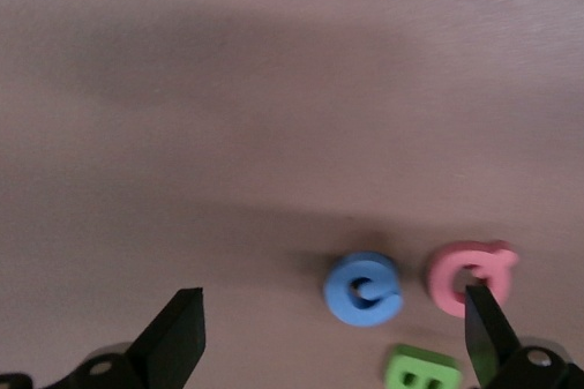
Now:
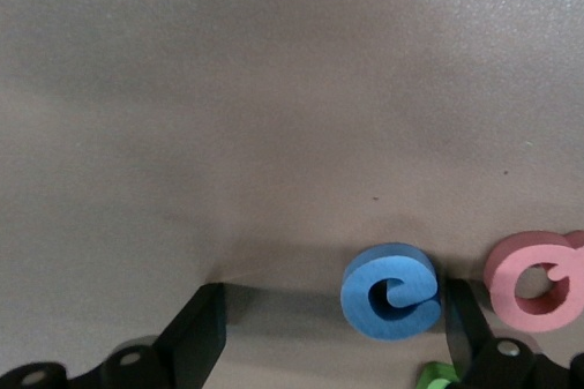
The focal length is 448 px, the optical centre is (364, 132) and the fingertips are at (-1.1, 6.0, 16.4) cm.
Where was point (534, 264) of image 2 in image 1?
[465, 266]
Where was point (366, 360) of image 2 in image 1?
[340, 338]
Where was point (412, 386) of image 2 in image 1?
[382, 362]
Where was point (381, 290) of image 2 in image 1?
[354, 286]
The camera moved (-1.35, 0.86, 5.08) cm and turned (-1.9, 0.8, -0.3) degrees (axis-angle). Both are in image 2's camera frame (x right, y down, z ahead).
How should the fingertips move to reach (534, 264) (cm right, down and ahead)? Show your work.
In image 1: (465, 266)
Lens distortion: small
With the camera's turn undone = (465, 266) rotated by (1.9, -0.8, 0.3) degrees = (457, 250)
Shift in x = 457 - 534 = -77 px
Pixels from centre = 457 - 364 = 93 px
Depth = (focal length * move right - pixels from centre * move ahead) / shift = (448 * (-1.35) - 93 * 5.08) / (-77) = (-604.8 - 472.44) / (-77) = -1077.24 / (-77) = 14.0 cm
Right of the camera = (x - centre x) * depth / focal length = (534 - 364) * 14.0 / 448 = 5.3 cm
Down from the camera = (y - centre y) * depth / focal length = (264 - 132) * 14.0 / 448 = 4.1 cm
From the fingertips = (right, down, depth) - fingertips = (5.3, 4.1, 14.0) - (-1.1, 6.0, 16.4) = (6.4, -1.9, -2.4) cm
Would the fingertips close on that exact spot? no
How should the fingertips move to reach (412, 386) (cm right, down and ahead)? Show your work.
In image 1: (382, 362)
Lens distortion: small
With the camera's turn undone = (382, 362) rotated by (1.9, -0.8, 0.3) degrees = (374, 344)
Shift in y = 344 - 386 = -42 px
Pixels from centre = 344 - 132 = 212 px
Depth = (focal length * move down - pixels from centre * move ahead) / shift = (448 * 0.86 - 212 * 5.08) / (-42) = (385.28 - 1076.96) / (-42) = -691.68 / (-42) = 16.5 cm
Right of the camera = (x - centre x) * depth / focal length = (412 - 364) * 16.5 / 448 = 1.8 cm
Down from the camera = (y - centre y) * depth / focal length = (386 - 132) * 16.5 / 448 = 9.4 cm
From the fingertips = (right, down, depth) - fingertips = (1.8, 9.4, 16.5) - (-1.1, 6.0, 16.4) = (2.9, 3.4, 0.1) cm
Would the fingertips close on that exact spot? no
